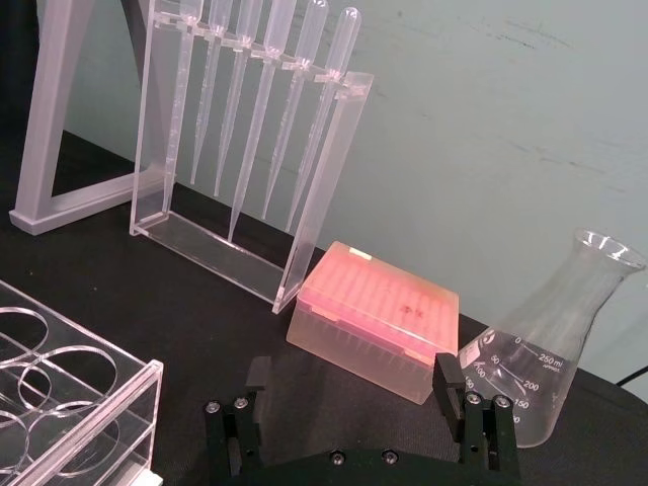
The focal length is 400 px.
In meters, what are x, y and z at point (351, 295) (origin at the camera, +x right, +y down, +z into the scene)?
(0.020, 0.036, 0.280)

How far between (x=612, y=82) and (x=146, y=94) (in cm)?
54.2

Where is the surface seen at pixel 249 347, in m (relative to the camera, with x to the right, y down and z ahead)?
(-0.051, 0.072, 0.278)

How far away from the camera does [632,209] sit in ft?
1.774

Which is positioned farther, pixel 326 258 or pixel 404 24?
pixel 404 24

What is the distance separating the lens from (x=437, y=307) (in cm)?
29.5

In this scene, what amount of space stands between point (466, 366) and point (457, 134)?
0.401 metres

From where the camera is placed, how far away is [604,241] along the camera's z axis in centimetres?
23.7

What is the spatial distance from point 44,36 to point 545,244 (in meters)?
0.635

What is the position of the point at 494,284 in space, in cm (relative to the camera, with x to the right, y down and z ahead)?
(28.0, 6.5, 64.9)

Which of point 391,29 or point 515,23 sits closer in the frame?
point 515,23

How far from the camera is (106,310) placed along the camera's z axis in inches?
10.62

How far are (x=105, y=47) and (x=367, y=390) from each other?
2.610 ft

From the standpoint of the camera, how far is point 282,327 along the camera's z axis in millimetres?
304

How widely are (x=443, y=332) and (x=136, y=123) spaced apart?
29.91 inches

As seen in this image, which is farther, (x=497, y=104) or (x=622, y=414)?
(x=497, y=104)

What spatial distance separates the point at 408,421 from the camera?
0.263m

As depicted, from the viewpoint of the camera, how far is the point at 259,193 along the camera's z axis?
733 millimetres

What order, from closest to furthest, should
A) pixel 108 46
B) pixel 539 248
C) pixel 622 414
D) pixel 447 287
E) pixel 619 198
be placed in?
pixel 622 414 < pixel 619 198 < pixel 539 248 < pixel 447 287 < pixel 108 46

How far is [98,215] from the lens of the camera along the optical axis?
0.358m

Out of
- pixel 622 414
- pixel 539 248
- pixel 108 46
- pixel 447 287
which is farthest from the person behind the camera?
pixel 108 46

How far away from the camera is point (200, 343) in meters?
0.268

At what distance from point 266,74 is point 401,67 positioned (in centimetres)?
37.2
